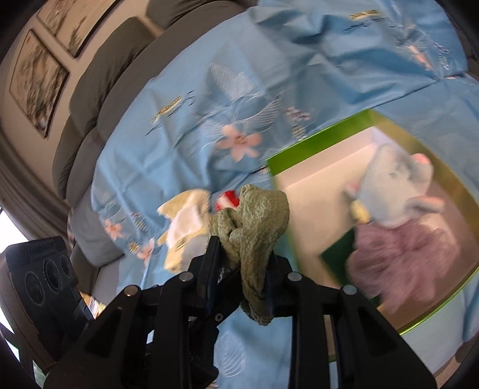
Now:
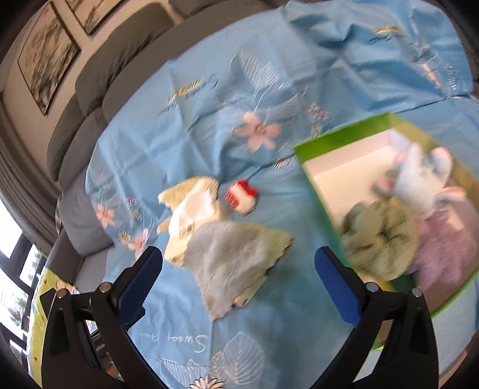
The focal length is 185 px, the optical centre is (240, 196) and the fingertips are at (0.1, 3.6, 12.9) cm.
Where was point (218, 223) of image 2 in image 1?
[205, 237]
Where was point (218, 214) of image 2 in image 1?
[206, 227]
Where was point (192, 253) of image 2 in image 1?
[187, 263]
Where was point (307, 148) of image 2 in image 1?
[279, 159]
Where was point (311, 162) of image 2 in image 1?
[285, 172]
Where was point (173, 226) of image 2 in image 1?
[170, 239]
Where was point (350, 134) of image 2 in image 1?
[328, 137]
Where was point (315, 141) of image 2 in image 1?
[289, 150]
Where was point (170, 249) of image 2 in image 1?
[169, 259]
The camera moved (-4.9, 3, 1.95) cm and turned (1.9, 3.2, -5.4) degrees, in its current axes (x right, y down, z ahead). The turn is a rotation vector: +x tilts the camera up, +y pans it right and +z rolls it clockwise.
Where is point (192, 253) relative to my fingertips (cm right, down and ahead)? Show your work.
Match in image 1: (187, 263)
Lens distortion: too large to triangulate
Depth ~ 27.6 cm
Right of the camera ~ -7.7 cm
Down from the camera ~ 9.2 cm
Offset = (right, down, depth) - fingertips = (-7.7, 9.2, 27.6) - (0.1, 3.6, 12.9) = (-7.8, 5.6, 14.7) cm
Would closing now pinch that exact spot? no
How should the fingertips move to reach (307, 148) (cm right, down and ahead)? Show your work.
Match in image 1: (279, 159)
Lens distortion: too large to triangulate
Depth ~ 26.1 cm
Right of the camera ~ 10.1 cm
Down from the camera ~ -7.2 cm
Offset = (right, down, depth) - fingertips = (10.1, -7.2, 26.1) - (0.1, 3.6, 12.9) = (10.0, -10.8, 13.2) cm
Would closing now pinch that exact spot? no
